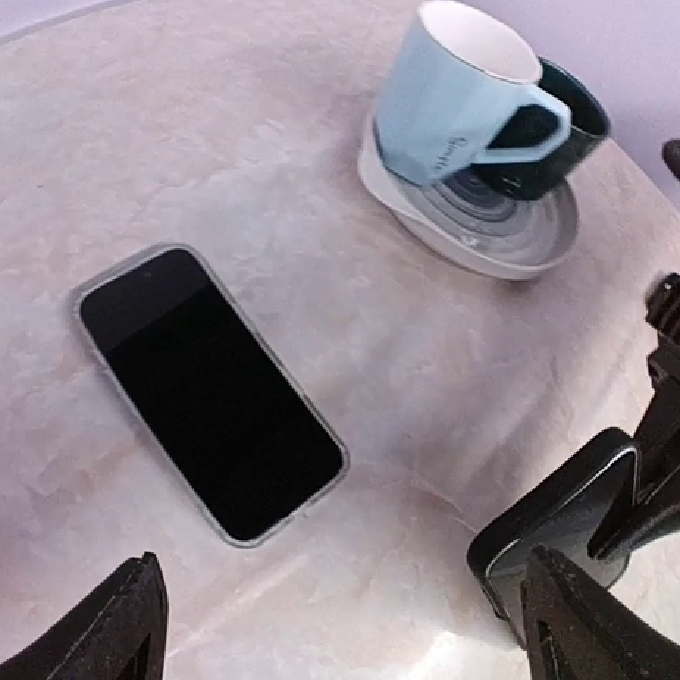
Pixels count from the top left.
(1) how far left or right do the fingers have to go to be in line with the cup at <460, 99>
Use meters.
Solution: Right: 0.070 m
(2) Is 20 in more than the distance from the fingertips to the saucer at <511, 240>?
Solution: Yes
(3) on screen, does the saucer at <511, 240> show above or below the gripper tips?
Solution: Above
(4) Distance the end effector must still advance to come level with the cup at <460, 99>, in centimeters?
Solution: 23.3 cm
